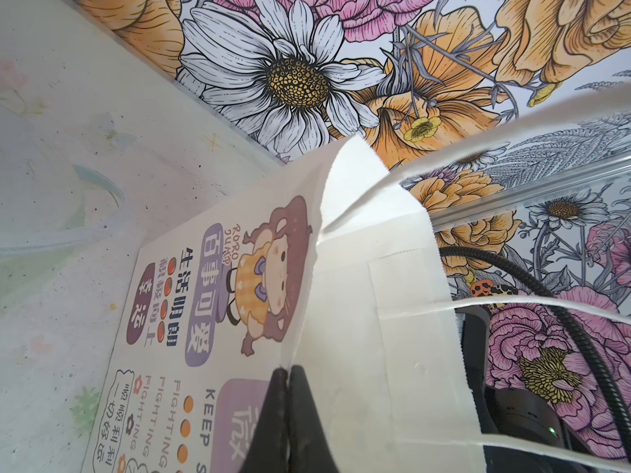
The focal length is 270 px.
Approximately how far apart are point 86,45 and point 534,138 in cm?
75.9

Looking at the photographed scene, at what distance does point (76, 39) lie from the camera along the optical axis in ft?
0.95

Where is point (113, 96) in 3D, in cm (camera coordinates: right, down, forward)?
(-25.0, -16.2, 31.2)

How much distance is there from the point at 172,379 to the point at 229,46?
1.318 feet

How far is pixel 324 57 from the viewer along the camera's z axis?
404 mm

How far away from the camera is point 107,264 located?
0.26m

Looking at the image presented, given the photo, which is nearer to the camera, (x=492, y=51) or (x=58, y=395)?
(x=58, y=395)

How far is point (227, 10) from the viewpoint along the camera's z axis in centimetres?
34.0

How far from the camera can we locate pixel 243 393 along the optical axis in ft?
0.41

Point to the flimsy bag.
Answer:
(365,353)

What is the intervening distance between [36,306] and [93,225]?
8.3 cm

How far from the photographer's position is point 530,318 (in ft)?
2.16

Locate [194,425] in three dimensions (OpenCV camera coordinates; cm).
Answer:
(-6.6, 9.5, 14.3)

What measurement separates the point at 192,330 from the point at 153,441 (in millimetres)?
67

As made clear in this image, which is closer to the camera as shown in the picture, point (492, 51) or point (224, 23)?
point (224, 23)

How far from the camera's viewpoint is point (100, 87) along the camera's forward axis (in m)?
0.30

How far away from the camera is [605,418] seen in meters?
0.56

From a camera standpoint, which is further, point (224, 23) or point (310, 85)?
point (310, 85)
